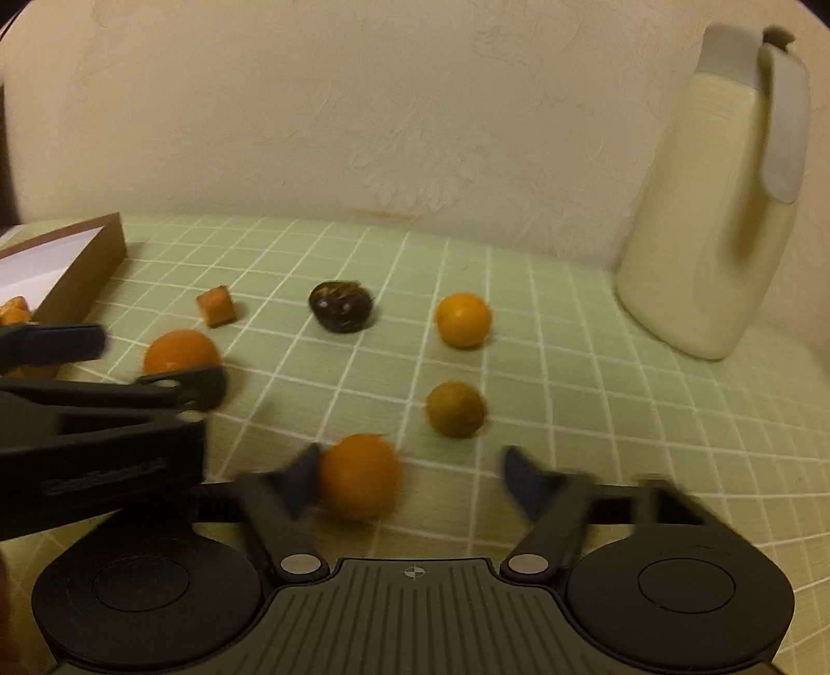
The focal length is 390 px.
<question>If someone viewed this photo upside down, would the greenish-brown fruit at <454, 408> look lower than the dark chestnut to them?</question>
<answer>no</answer>
<question>If the camera focused exactly on the small orange at <358, 476>, would the dark chestnut be blurred because it lies in front of the focus or behind the focus?</question>
<answer>behind the focus</answer>
<question>If a level laser beam moves upward across the image from its bottom, which of the small orange at <358, 476> or the dark chestnut does it cross first?</question>
<answer>the small orange</answer>
